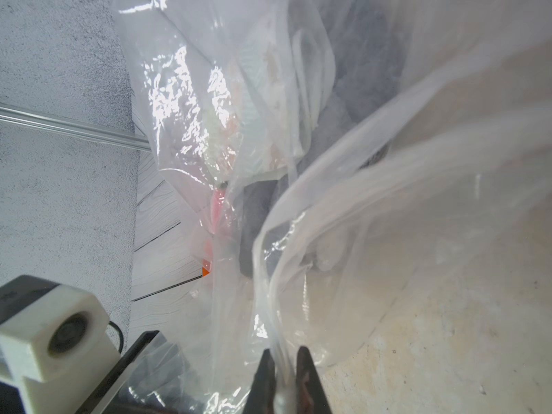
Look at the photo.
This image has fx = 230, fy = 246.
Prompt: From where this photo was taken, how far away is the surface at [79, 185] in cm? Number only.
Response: 64.9

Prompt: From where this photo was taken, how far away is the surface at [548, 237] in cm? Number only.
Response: 10.8

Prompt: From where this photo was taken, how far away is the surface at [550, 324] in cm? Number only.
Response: 10.5

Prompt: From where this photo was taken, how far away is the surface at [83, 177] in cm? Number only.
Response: 65.6

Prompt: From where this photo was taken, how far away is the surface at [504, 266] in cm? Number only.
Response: 12.2

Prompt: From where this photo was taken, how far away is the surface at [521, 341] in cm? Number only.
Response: 11.3

